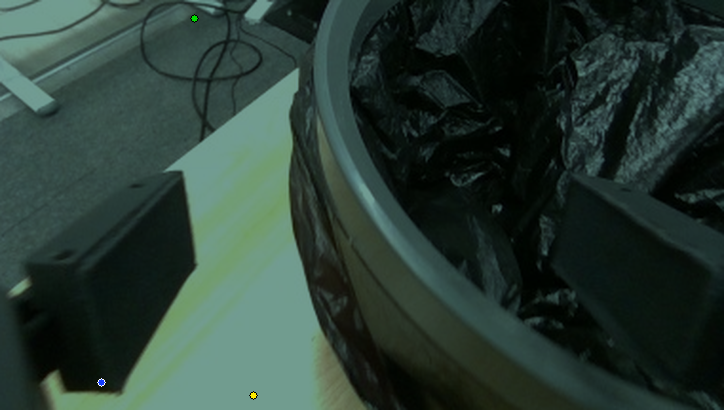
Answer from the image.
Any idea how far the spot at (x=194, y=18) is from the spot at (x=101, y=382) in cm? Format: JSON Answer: {"result_cm": 194.3}
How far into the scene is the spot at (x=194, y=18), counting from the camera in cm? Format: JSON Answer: {"result_cm": 169.6}
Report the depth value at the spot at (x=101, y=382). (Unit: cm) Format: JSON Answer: {"result_cm": 6.4}
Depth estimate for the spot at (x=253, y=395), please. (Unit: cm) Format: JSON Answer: {"result_cm": 33.7}
